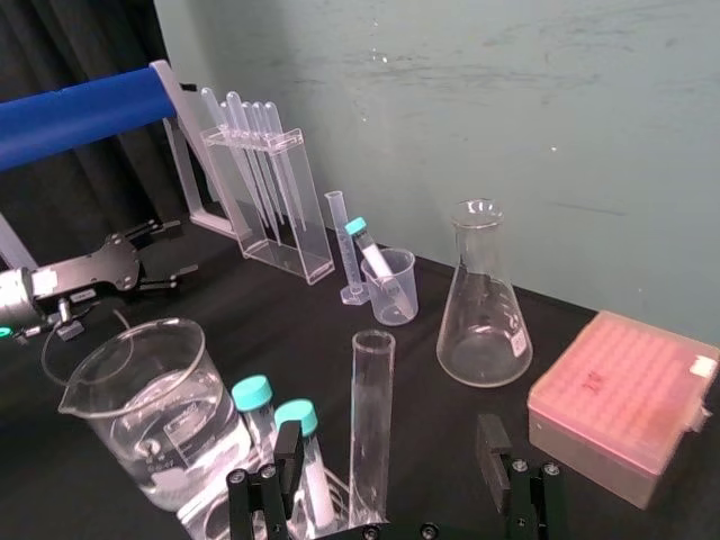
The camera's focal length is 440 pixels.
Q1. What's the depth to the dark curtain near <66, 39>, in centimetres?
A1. 88.0 cm.

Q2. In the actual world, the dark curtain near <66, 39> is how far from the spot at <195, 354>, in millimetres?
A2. 894 mm.

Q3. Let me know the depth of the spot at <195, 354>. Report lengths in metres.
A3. 0.337 m.

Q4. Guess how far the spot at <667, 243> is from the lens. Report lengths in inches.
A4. 24.0 in.

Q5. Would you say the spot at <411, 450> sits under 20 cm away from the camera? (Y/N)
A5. N.

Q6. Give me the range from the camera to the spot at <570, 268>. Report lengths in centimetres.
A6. 73.8 cm.

